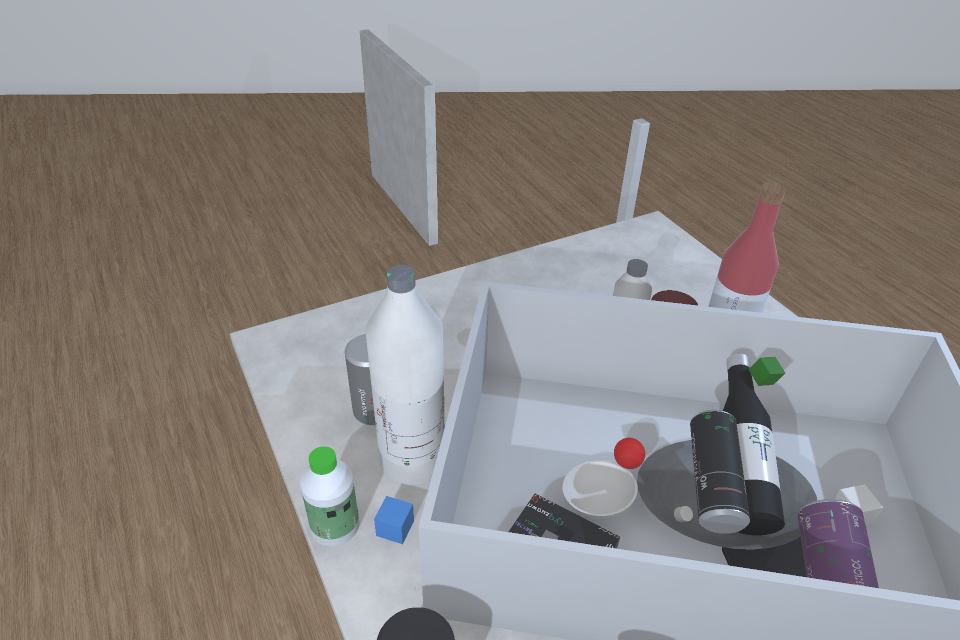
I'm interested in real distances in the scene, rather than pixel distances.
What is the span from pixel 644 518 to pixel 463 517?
0.23 m

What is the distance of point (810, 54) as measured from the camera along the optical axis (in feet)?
11.87

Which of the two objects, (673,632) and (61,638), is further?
(61,638)

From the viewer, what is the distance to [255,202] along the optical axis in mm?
2774

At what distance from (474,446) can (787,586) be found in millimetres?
442

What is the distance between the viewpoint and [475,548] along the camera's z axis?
696 millimetres

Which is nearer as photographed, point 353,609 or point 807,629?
point 807,629

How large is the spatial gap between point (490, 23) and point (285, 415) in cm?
287.8

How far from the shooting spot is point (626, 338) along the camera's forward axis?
100.3cm

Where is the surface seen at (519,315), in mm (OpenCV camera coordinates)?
(56, -6, 1008)

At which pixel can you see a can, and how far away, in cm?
(718, 472), 78.7 cm

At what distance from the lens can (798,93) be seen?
3703 mm

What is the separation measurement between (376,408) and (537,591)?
286mm

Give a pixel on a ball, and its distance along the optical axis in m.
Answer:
(629, 453), 0.898 m

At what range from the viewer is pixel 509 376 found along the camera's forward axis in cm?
108.7

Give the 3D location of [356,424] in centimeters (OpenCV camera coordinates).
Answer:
(-17.5, 14.8, 101.1)

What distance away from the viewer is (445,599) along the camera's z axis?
76.8cm

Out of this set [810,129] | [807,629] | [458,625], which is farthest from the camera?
[810,129]

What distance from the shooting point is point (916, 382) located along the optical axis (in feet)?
3.13
